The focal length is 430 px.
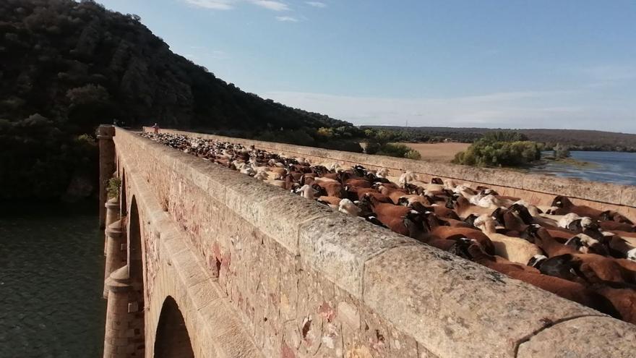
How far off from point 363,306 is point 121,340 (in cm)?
1012

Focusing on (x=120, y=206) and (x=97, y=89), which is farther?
(x=97, y=89)

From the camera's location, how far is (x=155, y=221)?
533cm

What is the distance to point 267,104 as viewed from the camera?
7138cm

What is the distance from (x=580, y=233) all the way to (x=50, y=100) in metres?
47.5

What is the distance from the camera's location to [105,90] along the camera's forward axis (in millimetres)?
43625

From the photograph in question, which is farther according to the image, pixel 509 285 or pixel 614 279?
pixel 614 279

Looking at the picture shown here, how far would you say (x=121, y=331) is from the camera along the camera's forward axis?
9.73m

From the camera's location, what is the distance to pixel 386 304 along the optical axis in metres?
1.36

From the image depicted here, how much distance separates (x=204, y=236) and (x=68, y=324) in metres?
13.1

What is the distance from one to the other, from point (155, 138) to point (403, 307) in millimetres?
16216

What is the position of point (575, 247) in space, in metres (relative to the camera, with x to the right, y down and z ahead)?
(1.58, 0.42, 2.66)

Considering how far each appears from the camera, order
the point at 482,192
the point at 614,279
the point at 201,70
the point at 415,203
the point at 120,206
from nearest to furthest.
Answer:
the point at 614,279 < the point at 415,203 < the point at 482,192 < the point at 120,206 < the point at 201,70

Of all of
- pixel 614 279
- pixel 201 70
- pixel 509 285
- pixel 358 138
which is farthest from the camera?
pixel 201 70

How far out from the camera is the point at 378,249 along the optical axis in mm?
1569

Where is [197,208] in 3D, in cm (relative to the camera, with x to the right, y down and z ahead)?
(-107, 26, 385)

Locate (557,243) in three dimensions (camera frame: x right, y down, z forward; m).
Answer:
(1.53, 0.41, 2.76)

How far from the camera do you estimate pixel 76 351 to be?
493 inches

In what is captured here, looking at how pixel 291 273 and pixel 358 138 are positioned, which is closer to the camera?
pixel 291 273

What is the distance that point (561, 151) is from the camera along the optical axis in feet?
150

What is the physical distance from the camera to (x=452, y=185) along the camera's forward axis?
5805mm

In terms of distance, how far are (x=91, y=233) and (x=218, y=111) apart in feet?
110

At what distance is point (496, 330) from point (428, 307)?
0.70 ft
